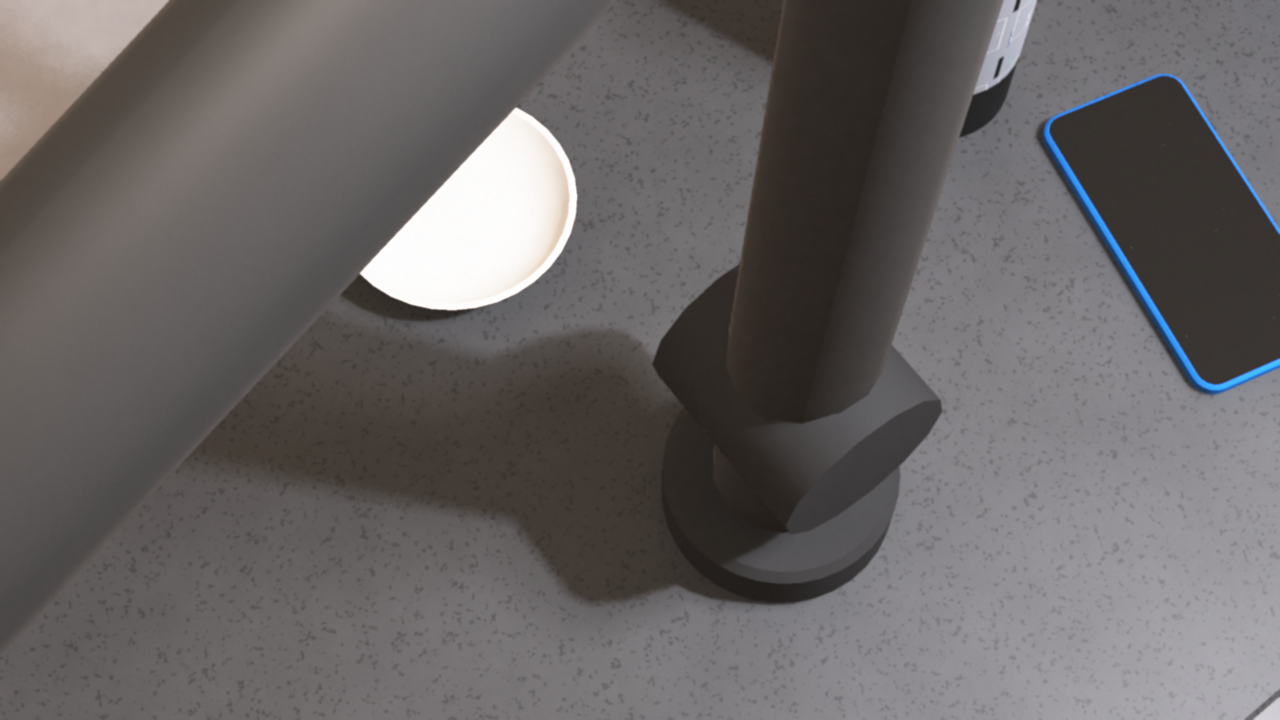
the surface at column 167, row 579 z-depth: 944 mm
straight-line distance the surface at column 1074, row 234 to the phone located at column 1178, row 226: 49 mm
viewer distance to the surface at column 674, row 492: 926 mm
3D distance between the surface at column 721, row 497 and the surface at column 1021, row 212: 222 mm
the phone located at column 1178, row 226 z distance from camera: 1012 mm
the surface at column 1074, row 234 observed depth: 1019 mm
